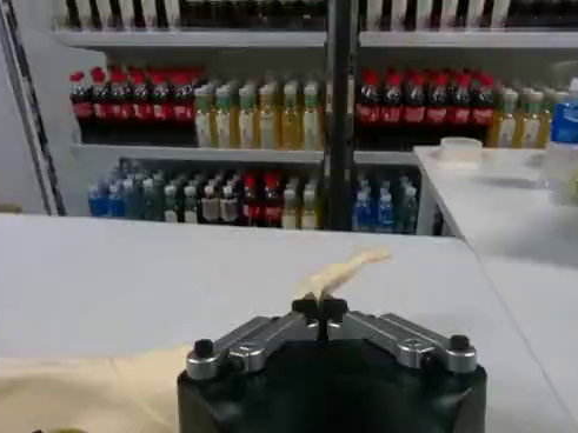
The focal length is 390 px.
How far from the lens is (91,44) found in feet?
4.24

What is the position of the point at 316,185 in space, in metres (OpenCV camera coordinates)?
(0.102, -0.114, 1.442)

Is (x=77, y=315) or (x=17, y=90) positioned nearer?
(x=77, y=315)

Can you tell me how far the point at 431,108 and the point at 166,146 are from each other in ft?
2.87

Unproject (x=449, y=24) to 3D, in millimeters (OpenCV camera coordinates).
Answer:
(483, -579, 1152)

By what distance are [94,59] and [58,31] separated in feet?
0.70

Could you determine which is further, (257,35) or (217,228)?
(257,35)

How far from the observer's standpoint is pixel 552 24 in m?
1.12

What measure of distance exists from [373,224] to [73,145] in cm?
107.8

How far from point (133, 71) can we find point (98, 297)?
3.892 feet

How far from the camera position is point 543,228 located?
0.57 m

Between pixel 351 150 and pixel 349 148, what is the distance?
15 millimetres

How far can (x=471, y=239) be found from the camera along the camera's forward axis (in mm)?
545

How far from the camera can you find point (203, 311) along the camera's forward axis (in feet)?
1.32

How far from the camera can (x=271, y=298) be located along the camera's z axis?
1.383ft

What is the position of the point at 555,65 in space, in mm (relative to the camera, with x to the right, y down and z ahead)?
(975, -554, 1374)

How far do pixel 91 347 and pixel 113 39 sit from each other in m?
1.20

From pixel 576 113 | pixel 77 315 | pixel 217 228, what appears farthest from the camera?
pixel 576 113

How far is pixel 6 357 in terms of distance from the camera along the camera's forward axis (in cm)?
34.8

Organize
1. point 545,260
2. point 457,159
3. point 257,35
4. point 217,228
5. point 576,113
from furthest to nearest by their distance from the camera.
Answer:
point 257,35, point 457,159, point 576,113, point 217,228, point 545,260

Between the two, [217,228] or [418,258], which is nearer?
[418,258]

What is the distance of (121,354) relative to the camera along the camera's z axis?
34.6cm

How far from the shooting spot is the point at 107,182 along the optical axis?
4.992ft
